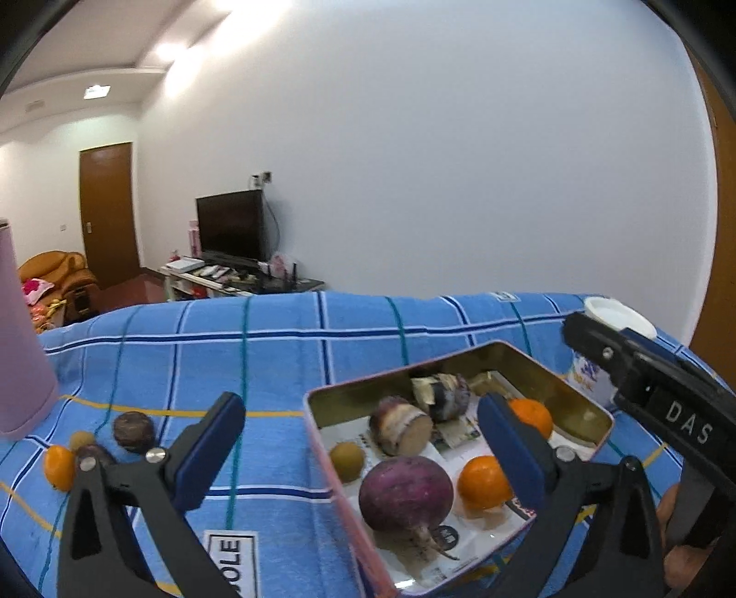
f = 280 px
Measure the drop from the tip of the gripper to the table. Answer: 3.5 inches
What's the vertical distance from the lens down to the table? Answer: 6.9 inches
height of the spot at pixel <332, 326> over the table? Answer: 1.7 inches
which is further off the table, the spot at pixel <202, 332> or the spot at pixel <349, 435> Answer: the spot at pixel <202, 332>
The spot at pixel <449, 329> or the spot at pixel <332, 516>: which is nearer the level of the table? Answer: the spot at pixel <332, 516>
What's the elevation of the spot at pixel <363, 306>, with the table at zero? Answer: 2.2 inches
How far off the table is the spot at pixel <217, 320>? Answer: 2.0 inches
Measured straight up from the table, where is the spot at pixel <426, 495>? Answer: 1.8 inches
